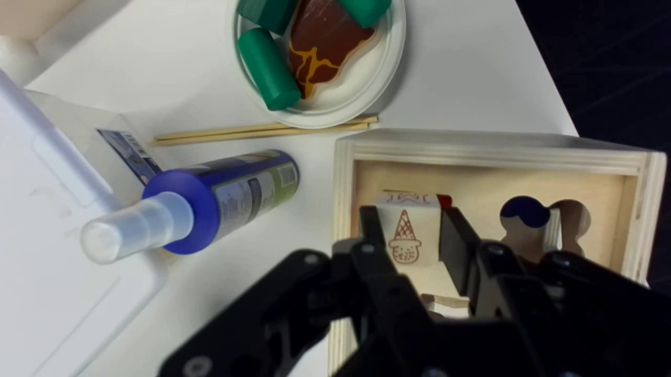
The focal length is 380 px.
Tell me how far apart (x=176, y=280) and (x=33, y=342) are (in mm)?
126

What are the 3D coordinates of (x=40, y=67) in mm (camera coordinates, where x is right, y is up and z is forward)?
(-308, 126, 397)

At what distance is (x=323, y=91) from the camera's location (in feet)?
1.058

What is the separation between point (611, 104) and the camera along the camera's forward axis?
0.958 m

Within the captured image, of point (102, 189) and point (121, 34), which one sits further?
point (121, 34)

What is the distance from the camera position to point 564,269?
115 mm

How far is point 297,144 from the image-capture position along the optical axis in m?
0.342

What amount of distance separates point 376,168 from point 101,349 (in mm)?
254

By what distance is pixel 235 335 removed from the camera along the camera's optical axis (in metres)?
0.088

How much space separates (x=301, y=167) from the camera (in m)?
0.345

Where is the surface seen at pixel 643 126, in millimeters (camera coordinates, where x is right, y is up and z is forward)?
(756, 157, 954)

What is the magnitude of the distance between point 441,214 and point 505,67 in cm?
18.2

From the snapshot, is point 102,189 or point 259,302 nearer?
point 259,302

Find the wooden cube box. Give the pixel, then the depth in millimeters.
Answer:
[498,162], 170 millimeters

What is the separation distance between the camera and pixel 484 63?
0.294m

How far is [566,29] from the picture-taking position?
941 millimetres

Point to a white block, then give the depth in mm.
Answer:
(406,237), 168 mm

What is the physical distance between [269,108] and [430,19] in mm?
144

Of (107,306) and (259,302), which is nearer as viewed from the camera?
(259,302)
